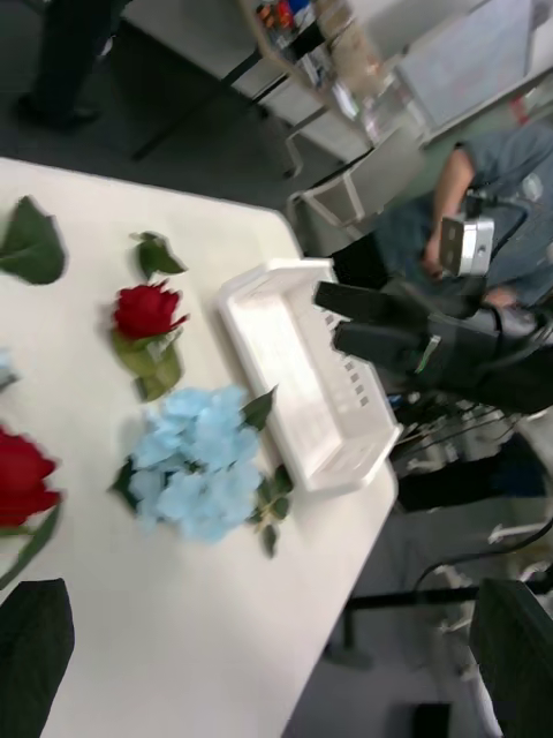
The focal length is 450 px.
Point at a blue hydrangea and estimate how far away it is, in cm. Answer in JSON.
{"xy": [198, 462], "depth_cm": 47.0}
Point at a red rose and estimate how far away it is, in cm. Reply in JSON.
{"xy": [143, 311], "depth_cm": 51.1}
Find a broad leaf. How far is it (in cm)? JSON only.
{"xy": [31, 245], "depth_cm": 44.6}
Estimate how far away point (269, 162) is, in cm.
309.9
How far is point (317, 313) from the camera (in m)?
0.891
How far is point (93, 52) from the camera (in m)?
1.423
